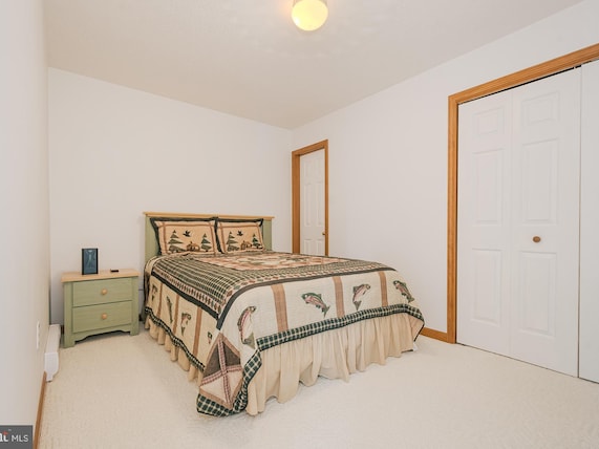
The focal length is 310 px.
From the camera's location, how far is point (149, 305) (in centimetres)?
288

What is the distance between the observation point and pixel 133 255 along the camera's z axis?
325 cm

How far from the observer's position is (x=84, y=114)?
9.86 feet

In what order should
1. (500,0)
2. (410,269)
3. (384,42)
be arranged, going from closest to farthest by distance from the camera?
(500,0) < (384,42) < (410,269)

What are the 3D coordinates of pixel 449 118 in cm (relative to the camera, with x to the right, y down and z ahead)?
(131, -93, 272)

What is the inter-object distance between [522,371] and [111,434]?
8.24ft

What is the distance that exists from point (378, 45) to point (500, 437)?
8.76 feet

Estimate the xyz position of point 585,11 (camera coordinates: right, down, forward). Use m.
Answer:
(1.84, -1.37, 2.00)

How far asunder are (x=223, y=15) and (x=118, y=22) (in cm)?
79

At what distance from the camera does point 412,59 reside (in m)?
2.70

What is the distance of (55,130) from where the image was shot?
2868 mm

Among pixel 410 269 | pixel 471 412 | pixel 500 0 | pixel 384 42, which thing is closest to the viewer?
pixel 471 412

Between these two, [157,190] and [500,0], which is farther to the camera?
[157,190]

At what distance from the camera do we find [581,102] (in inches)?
80.4

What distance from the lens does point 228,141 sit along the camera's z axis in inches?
158

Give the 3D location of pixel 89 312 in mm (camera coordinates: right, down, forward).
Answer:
(-1765, 736, 2566)

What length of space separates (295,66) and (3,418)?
2.91m

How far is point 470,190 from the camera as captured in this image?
8.54 ft

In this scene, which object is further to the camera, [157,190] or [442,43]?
[157,190]

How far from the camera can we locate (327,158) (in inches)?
157

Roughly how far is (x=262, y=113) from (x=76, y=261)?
105 inches

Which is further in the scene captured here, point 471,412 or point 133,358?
point 133,358

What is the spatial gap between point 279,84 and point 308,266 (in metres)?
1.98
